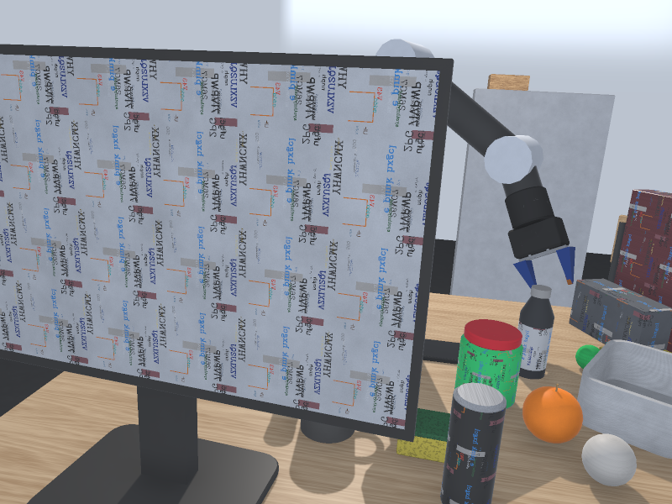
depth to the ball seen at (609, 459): 24 in
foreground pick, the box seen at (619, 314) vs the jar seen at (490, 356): the jar
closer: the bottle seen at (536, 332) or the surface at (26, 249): the surface at (26, 249)
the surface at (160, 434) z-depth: 22 in
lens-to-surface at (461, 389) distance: 22 in
